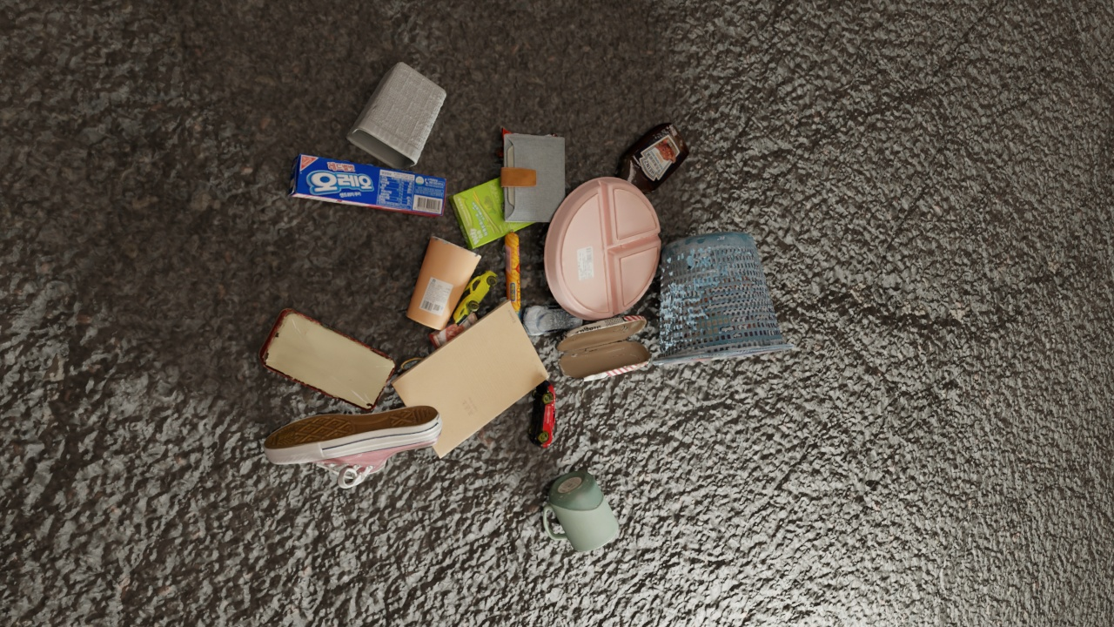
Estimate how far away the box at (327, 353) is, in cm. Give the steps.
Opposite edges: (269, 334), (383, 389)
Actual size ≈ 17.4 cm
Apparent size = √((383 − 269)² + (389 − 334)²) = 127 px
Focal length ≈ 800 px
Depth = focal length × actual size / apparent size = 800 × 17.4 / 127 = 109.6 cm
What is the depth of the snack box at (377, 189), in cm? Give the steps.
Opposite edges: (291, 174), (445, 197)
Actual size ≈ 21.5 cm
Apparent size = √((445 − 291)² + (197 − 174)²) = 156 px
Depth = focal length × actual size / apparent size = 800 × 21.5 / 156 = 110.3 cm
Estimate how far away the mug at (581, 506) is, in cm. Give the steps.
Opposite edges: (559, 476), (595, 549)
Actual size ≈ 13.1 cm
Apparent size = √((595 − 559)² + (549 − 476)²) = 81 px
Depth = focal length × actual size / apparent size = 800 × 13.1 / 81 = 129.4 cm
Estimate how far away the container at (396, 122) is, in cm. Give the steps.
Opposite edges: (426, 77), (375, 157)
Actual size ≈ 13.2 cm
Apparent size = √((426 − 375)² + (157 − 77)²) = 95 px
Depth = focal length × actual size / apparent size = 800 × 13.2 / 95 = 111.2 cm
